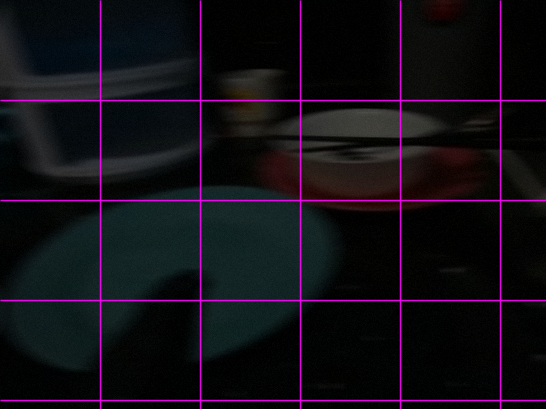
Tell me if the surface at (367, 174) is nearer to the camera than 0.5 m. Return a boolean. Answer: true
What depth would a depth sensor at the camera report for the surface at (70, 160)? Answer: 0.506 m
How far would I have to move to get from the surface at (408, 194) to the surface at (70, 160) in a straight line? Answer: 0.381 m
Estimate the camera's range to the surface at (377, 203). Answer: 0.359 m
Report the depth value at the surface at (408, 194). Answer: 0.375 m
